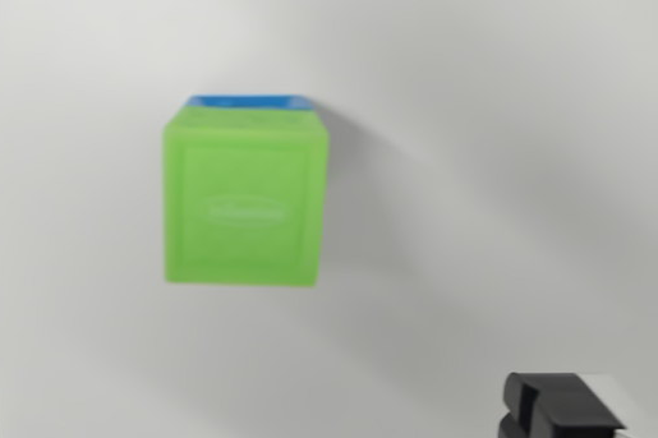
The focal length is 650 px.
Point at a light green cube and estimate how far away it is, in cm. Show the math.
Location: (244, 156)
Endpoints: (165, 190), (323, 190)
Size in the image = 323 − 165 = 158 px
Actual size ≈ 5.2 cm
Distance = focal length × actual size ÷ size in the image = 650 × 5.2 ÷ 158 = 21.4 cm
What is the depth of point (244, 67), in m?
0.308
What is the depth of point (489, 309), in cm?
34.3
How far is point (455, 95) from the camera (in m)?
0.312
